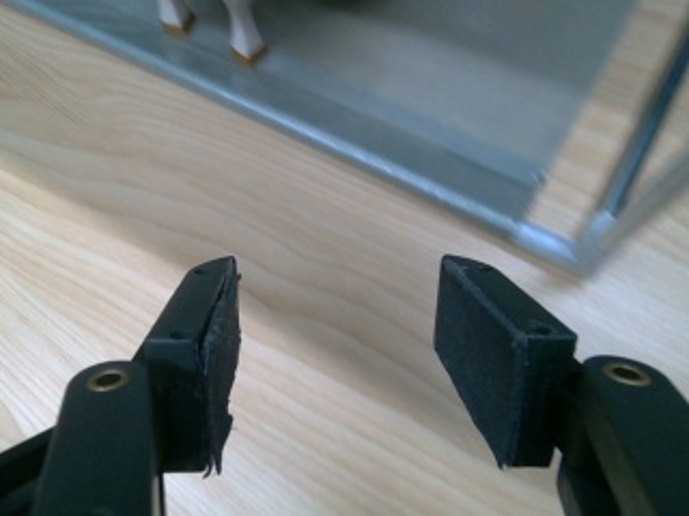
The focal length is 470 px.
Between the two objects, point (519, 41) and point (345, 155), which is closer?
point (345, 155)

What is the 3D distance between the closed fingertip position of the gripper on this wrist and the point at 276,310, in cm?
9.9

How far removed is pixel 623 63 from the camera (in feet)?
0.789

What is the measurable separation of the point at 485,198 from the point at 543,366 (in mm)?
150

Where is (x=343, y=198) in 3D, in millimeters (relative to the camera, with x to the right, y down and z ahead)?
(-1, -28, 223)

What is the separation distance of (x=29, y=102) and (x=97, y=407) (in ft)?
0.886

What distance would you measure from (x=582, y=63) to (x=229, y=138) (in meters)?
0.180

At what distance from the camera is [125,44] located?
0.856ft

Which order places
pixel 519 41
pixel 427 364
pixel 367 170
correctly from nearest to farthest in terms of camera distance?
pixel 427 364, pixel 367 170, pixel 519 41

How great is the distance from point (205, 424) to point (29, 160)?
9.44 inches

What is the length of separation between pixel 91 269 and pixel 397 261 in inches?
5.73

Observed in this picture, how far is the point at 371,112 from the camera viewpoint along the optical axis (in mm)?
237

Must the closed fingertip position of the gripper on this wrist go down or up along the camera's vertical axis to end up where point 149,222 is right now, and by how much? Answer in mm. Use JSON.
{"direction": "up", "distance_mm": 24}

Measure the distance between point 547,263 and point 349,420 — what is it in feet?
0.351

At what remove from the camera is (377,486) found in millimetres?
180

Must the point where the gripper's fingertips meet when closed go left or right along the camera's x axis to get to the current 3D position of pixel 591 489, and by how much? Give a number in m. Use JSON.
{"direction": "right", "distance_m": 0.036}

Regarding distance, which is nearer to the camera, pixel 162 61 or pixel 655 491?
pixel 655 491

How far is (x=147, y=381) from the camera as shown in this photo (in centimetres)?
6.4

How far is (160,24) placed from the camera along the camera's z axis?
26.6cm

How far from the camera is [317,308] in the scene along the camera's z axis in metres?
0.205

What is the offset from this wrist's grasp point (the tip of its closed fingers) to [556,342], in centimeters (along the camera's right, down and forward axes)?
(3.4, 0.6, -3.9)

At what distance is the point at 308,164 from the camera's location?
231mm

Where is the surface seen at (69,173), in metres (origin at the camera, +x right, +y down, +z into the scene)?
(-0.146, -0.045, 0.236)

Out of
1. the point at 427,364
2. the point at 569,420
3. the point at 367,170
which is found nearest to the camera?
the point at 569,420

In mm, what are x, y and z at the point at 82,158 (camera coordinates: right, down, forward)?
(-141, -54, 239)

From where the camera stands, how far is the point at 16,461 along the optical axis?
6.0 centimetres

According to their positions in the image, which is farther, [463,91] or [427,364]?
[463,91]
